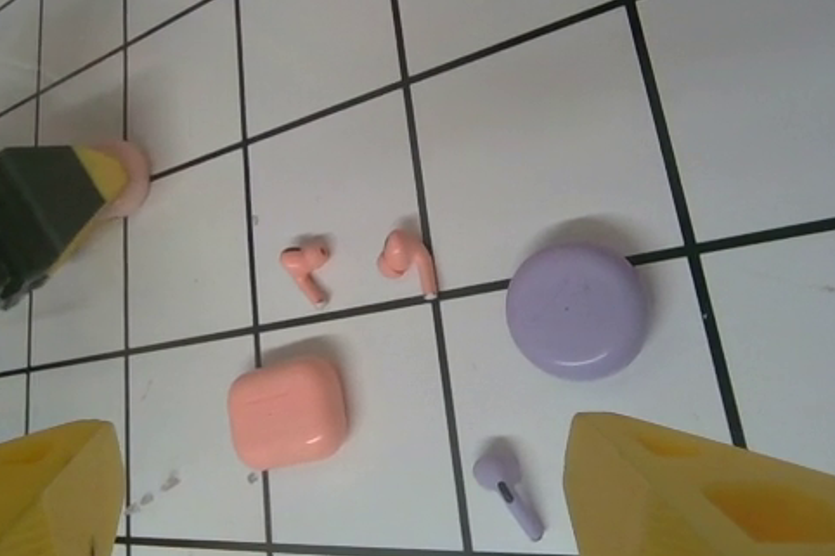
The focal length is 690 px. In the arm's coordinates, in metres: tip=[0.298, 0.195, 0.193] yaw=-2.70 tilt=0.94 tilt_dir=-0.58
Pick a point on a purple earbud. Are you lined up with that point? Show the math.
Purple earbud: at (510, 489)
Spot straight below the gripper: (651, 419)
Error right in the picture: about -0.050 m
Error up in the picture: about -0.024 m
Picture right, in the arm's axes = (cos(yaw), sin(yaw)) = (cos(-2.70), sin(-2.70)) = (-0.904, -0.427)
Picture up, in the arm's axes = (-sin(yaw), cos(yaw)) = (0.427, -0.904)
Move = error right * picture right + error up * picture up = -0.050 * (-0.904, -0.427) + (-0.024) * (0.427, -0.904) = (0.035, 0.043) m
Target = tip + move = (0.298, 0.195) + (0.035, 0.043) = (0.333, 0.238) m
Distance to move = sqrt(0.035^2 + 0.043^2) = 0.055 m
Lined up (within 0.02 m)? 0.055 >= 0.02, so no
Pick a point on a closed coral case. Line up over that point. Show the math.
Closed coral case: at (288, 411)
Spot straight below the gripper: (651, 419)
Error right in the picture: about -0.144 m
Error up in the picture: about 0.005 m
Picture right, in the arm's axes = (cos(yaw), sin(yaw)) = (cos(-2.70), sin(-2.70)) = (-0.904, -0.427)
Picture up, in the arm's axes = (-sin(yaw), cos(yaw)) = (0.427, -0.904)
Move = error right * picture right + error up * picture up = -0.144 * (-0.904, -0.427) + 0.005 * (0.427, -0.904) = (0.132, 0.057) m
Target = tip + move = (0.298, 0.195) + (0.132, 0.057) = (0.430, 0.252) m
Distance to move = sqrt(0.132^2 + 0.057^2) = 0.144 m
Already lined up (within 0.02 m)? 0.144 >= 0.02, so no
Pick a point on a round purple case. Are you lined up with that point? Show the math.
Round purple case: at (577, 309)
Spot straight below the gripper: (651, 419)
Error right in the picture: about -0.016 m
Error up in the picture: about 0.037 m
Picture right, in the arm's axes = (cos(yaw), sin(yaw)) = (cos(-2.70), sin(-2.70)) = (-0.904, -0.427)
Picture up, in the arm's axes = (-sin(yaw), cos(yaw)) = (0.427, -0.904)
Move = error right * picture right + error up * picture up = -0.016 * (-0.904, -0.427) + 0.037 * (0.427, -0.904) = (0.030, -0.027) m
Target = tip + move = (0.298, 0.195) + (0.030, -0.027) = (0.328, 0.168) m
Distance to move = sqrt(0.030^2 + (-0.027)^2) = 0.040 m
Lined up (within 0.02 m)? 0.040 >= 0.02, so no
